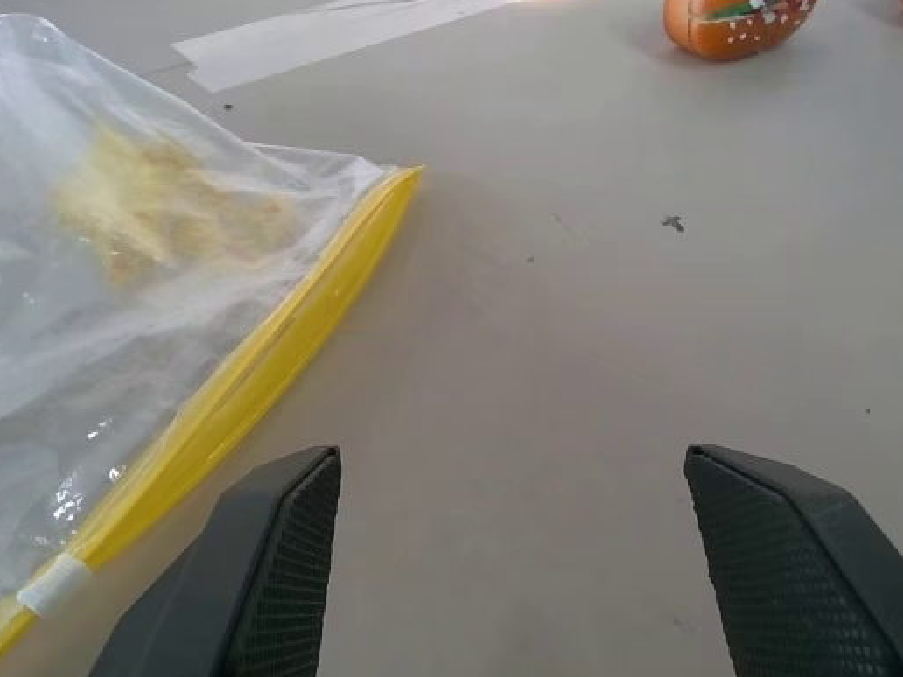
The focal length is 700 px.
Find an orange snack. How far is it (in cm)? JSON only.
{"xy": [713, 23], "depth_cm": 30.4}
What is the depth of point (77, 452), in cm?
17.2
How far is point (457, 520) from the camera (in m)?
0.16
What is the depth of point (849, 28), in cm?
34.3
